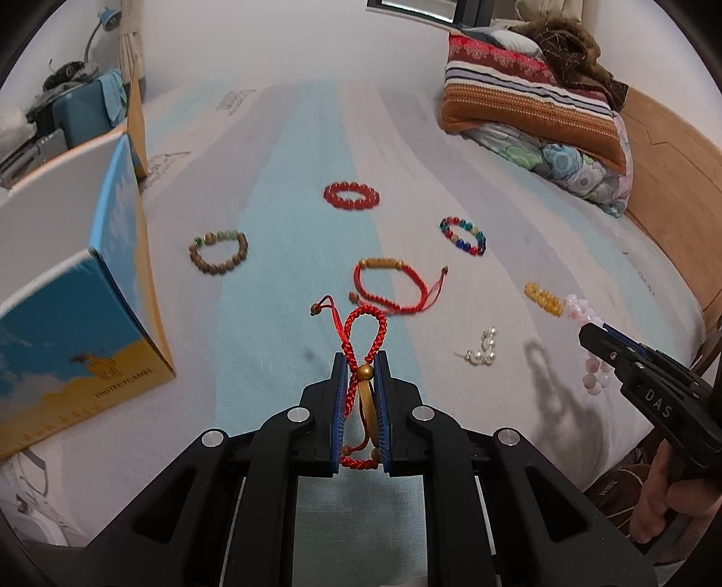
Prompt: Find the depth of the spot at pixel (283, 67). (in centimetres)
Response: 80.8 cm

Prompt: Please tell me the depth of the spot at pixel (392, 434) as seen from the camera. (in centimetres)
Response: 7.1 cm

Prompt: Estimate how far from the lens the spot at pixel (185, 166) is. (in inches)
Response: 14.8 in

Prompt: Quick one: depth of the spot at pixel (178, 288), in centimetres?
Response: 20.6 cm

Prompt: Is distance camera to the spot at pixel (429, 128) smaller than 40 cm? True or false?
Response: False

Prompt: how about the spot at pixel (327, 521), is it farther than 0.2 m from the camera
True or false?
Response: False

